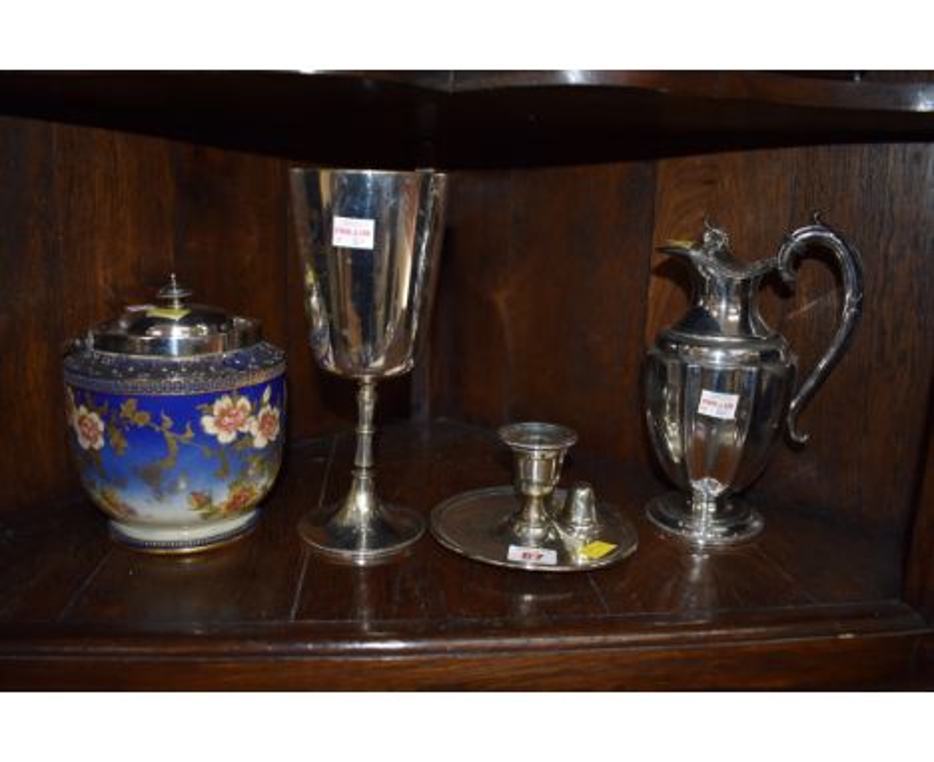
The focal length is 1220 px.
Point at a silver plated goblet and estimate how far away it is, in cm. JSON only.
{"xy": [366, 324], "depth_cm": 69.0}
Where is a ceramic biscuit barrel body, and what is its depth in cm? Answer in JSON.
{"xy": [176, 421], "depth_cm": 67.9}
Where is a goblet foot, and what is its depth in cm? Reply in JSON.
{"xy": [362, 533], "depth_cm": 73.4}
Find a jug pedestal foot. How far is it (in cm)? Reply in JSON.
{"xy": [705, 525], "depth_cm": 75.6}
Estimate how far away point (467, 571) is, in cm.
70.4
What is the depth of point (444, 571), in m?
0.70
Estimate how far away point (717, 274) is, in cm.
73.2
